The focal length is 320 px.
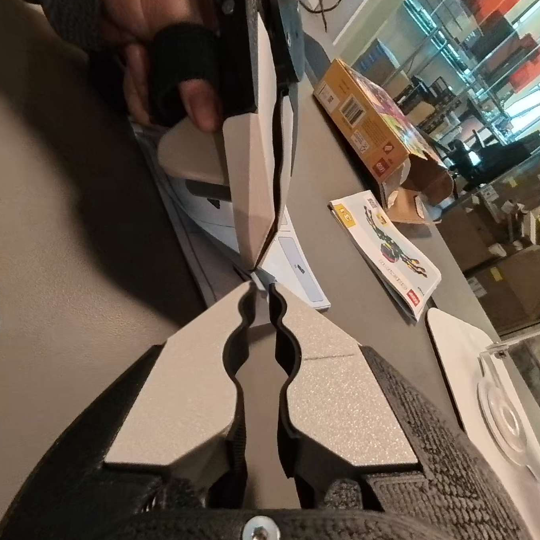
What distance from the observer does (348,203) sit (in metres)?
0.34

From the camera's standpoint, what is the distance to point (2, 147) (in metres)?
0.15

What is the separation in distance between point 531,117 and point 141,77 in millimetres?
6726

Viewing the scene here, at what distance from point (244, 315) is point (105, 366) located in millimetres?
62

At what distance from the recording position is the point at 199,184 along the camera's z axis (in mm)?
187

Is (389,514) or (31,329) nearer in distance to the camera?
(389,514)

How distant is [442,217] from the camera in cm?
266.8

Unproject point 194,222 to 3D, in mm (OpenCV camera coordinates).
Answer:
(-45, -27, 195)

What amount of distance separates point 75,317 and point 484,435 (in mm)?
336

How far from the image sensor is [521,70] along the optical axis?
422.9 centimetres

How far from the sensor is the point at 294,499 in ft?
0.46

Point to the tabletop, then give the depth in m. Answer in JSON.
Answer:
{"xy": [26, 138], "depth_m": 0.160}

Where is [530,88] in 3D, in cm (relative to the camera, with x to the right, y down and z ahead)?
(363.6, -247.8, 498.6)

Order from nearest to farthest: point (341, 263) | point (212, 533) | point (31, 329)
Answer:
point (212, 533)
point (31, 329)
point (341, 263)

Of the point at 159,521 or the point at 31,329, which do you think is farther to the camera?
the point at 31,329

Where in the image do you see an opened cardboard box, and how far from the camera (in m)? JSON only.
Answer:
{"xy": [374, 126], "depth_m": 0.399}

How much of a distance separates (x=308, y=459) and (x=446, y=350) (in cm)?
30.5

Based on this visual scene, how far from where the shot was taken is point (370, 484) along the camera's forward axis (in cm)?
5.6

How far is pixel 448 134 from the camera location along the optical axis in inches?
186.62
